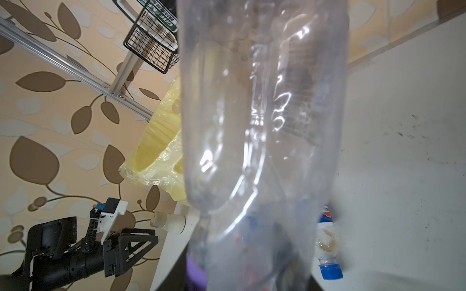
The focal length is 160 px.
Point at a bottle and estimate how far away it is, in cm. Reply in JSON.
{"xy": [326, 234], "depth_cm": 28.1}
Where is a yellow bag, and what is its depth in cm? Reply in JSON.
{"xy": [153, 166], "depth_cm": 23.2}
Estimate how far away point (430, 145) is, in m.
0.263
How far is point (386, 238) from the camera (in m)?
0.253
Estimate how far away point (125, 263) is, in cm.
34.6
